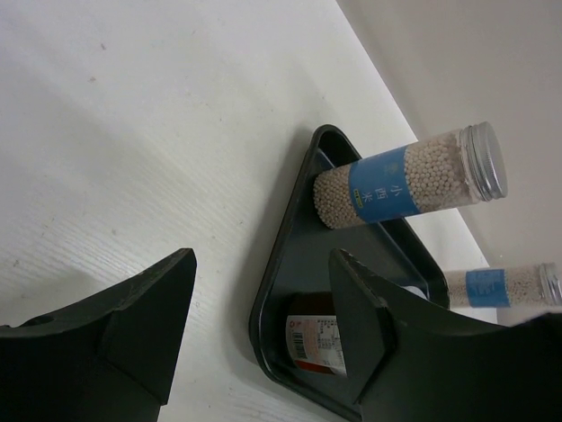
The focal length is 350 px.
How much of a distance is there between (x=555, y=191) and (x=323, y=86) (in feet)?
1.693

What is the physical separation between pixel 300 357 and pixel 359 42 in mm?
435

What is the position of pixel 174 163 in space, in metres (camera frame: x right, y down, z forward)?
(-0.069, -0.031, 0.226)

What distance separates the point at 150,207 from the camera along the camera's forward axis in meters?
0.206

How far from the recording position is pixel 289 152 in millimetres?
322

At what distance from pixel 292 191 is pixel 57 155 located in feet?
0.555

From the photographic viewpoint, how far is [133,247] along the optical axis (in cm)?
19.4

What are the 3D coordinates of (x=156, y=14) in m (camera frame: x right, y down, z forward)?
(-0.085, -0.134, 0.238)

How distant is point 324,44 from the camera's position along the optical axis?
41.8 centimetres

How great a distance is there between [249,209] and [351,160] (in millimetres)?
150

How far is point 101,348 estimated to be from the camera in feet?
0.233

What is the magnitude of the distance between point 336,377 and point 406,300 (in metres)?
0.254

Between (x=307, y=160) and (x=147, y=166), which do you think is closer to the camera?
(x=147, y=166)

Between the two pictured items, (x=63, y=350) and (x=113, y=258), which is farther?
(x=113, y=258)

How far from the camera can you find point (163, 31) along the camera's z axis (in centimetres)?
24.0

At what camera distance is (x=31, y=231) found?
158 mm

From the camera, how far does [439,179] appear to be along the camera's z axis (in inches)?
10.27

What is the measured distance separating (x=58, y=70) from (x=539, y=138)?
652 millimetres

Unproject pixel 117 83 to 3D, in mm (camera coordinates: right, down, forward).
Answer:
(-97, -76, 206)

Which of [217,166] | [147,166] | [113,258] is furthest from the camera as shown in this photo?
[217,166]

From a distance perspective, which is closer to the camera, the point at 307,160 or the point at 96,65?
the point at 96,65

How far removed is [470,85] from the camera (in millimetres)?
530

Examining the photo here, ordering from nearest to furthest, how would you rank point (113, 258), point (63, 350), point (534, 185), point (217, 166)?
point (63, 350) → point (113, 258) → point (217, 166) → point (534, 185)
